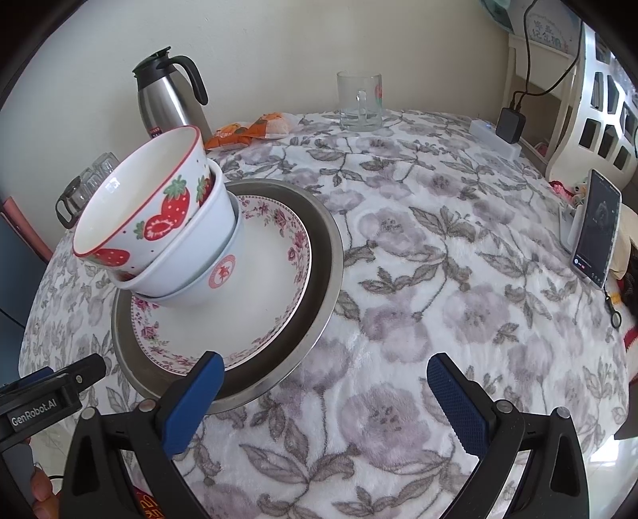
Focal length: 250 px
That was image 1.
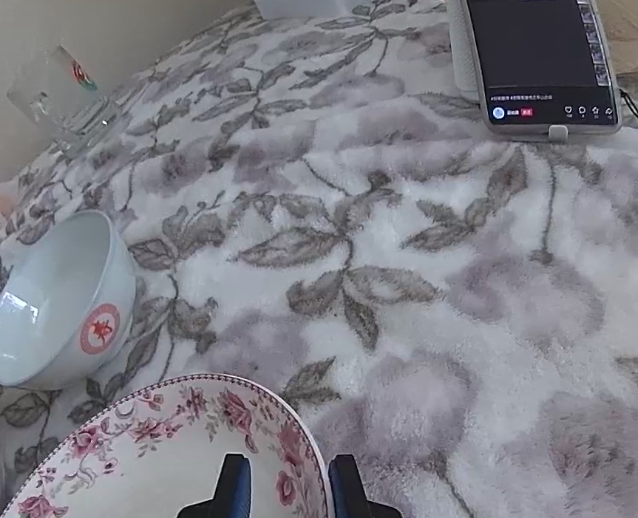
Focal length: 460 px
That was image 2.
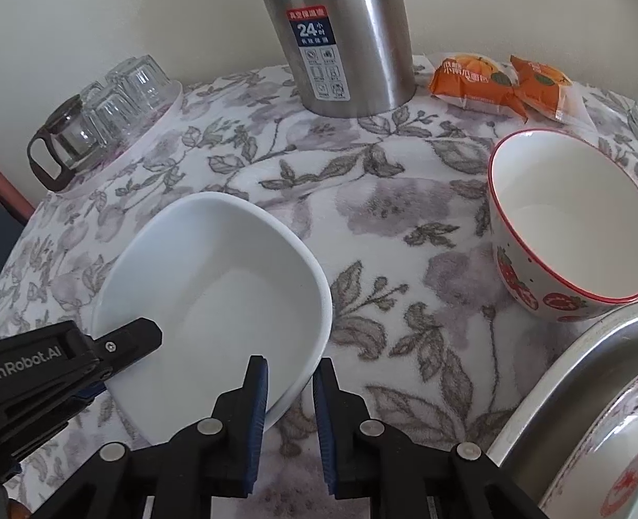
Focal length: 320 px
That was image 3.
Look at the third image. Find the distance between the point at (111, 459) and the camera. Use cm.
From the lens, the point at (111, 459) is about 5.3 centimetres away.

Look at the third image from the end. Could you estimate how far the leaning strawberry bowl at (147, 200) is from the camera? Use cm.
Measured from the camera, the leaning strawberry bowl at (147, 200) is 8.8 centimetres away.

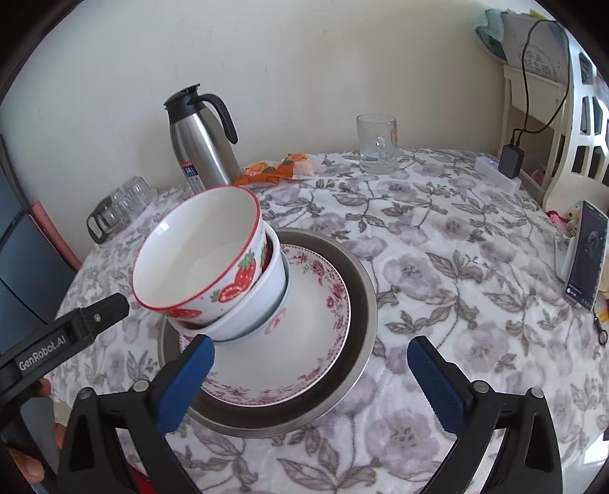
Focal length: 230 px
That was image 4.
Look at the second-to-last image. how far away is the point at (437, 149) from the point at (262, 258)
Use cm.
Between the point at (262, 258) and the point at (437, 149), the distance is 16.7 centimetres.

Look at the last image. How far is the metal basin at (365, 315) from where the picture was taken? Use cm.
The metal basin at (365, 315) is at a depth of 19.5 centimetres.

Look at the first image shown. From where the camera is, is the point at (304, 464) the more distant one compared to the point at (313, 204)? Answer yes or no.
No.

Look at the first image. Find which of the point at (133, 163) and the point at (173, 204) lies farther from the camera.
Comparing the point at (133, 163) with the point at (173, 204), the object at greater depth is the point at (133, 163).

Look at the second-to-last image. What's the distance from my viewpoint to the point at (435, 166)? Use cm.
The point at (435, 166) lies at roughly 22.3 centimetres from the camera.

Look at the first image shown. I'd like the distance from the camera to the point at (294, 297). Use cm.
The distance from the camera to the point at (294, 297) comes out to 17.7 centimetres.

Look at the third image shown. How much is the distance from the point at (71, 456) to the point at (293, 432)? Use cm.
As the crow flies, the point at (71, 456) to the point at (293, 432) is 19.4 centimetres.

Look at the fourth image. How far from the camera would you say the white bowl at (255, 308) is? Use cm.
The range from the camera to the white bowl at (255, 308) is 15.5 centimetres.

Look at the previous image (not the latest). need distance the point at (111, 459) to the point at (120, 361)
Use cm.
distance from the point at (111, 459) to the point at (120, 361) is roughly 7.9 centimetres

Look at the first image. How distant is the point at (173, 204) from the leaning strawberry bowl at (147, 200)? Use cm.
The actual distance between the leaning strawberry bowl at (147, 200) and the point at (173, 204) is close to 1.6 centimetres.

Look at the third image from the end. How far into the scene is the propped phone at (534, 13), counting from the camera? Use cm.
The camera sees the propped phone at (534, 13) at a depth of 20.2 centimetres.

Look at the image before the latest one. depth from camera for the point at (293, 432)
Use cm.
The distance between the lens and the point at (293, 432) is 15.4 centimetres.

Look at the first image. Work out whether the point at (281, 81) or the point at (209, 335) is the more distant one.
Between the point at (281, 81) and the point at (209, 335), the greater distance from the camera belongs to the point at (281, 81).

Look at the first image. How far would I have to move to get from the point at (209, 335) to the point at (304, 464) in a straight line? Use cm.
Measured in 3D, the distance from the point at (209, 335) to the point at (304, 464) is 13.1 centimetres.

